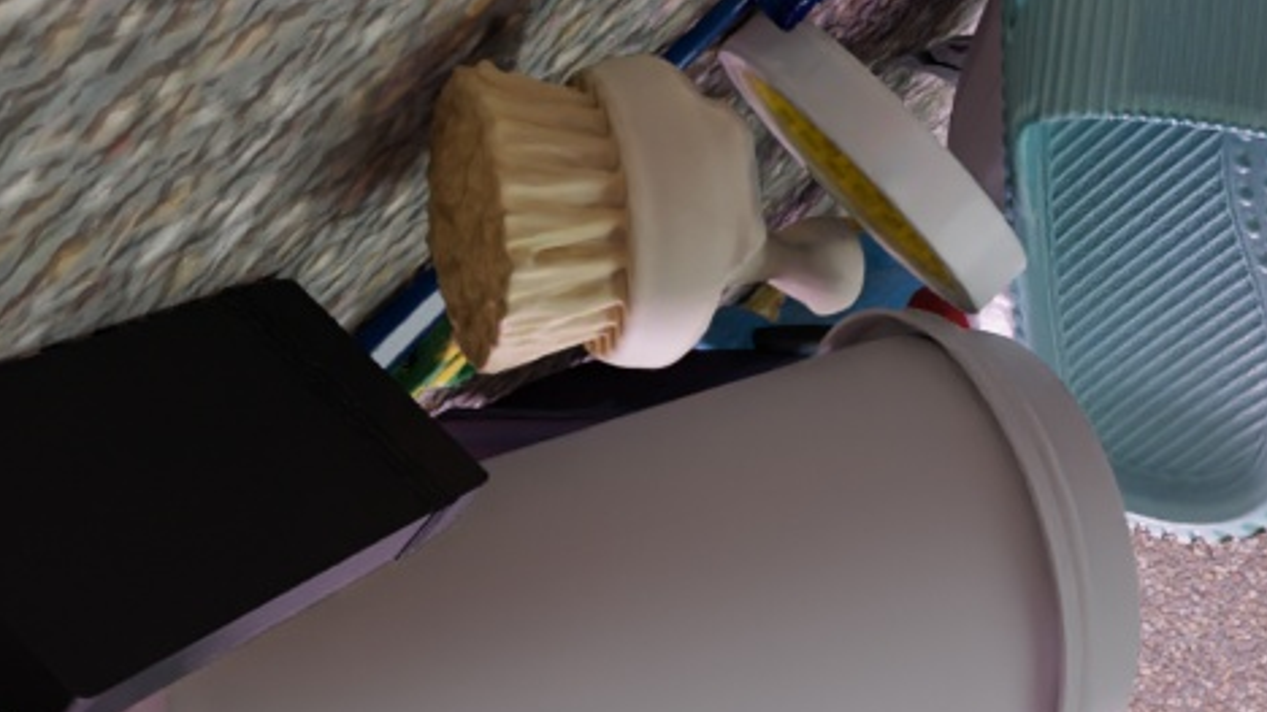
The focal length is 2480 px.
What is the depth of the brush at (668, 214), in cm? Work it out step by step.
Edges: (427, 237), (854, 237)
Physical span across the line of sight ≈ 9.7 cm
Apparent span = 854 - 427 = 427 px
Distance = focal length × physical span / apparent span = 2480 × 9.7 / 427 = 56.3 cm
